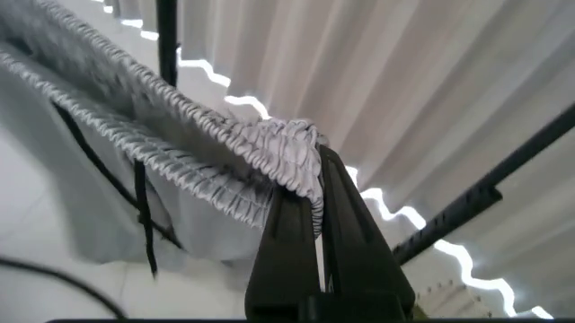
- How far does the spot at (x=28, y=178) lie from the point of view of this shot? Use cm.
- 98.9 cm
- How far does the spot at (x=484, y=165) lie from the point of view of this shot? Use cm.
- 101.0 cm
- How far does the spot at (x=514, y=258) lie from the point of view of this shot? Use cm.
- 108.6 cm
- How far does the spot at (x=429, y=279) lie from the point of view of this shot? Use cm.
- 115.1 cm
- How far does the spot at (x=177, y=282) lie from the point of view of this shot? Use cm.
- 89.8 cm
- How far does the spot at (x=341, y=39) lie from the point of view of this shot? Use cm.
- 109.8 cm
